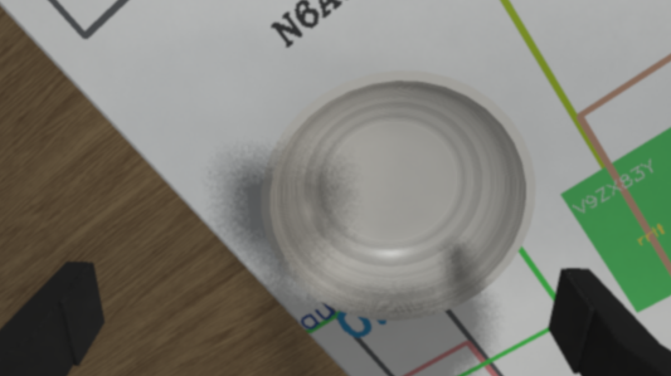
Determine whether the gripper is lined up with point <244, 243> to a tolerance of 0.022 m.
No
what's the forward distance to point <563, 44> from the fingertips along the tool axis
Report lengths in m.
Approx. 0.095 m
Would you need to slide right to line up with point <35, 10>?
No
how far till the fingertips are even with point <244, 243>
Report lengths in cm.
Approx. 9.6 cm
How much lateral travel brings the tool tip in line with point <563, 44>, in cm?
Right by 7.8 cm
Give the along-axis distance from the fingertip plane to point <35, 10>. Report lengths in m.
Approx. 0.097 m
